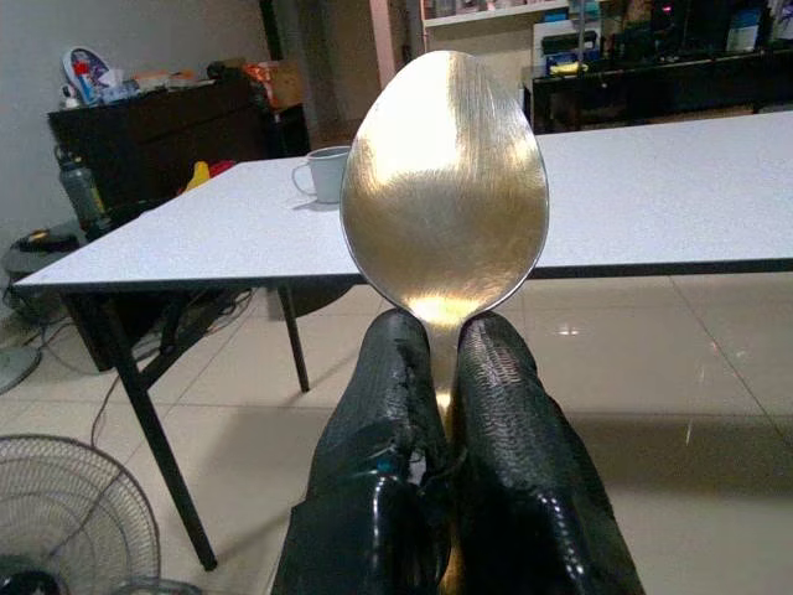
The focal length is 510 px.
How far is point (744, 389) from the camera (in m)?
1.15
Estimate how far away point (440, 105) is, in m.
0.12
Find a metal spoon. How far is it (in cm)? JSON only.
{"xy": [444, 192], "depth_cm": 11.1}
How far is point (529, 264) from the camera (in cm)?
10.8
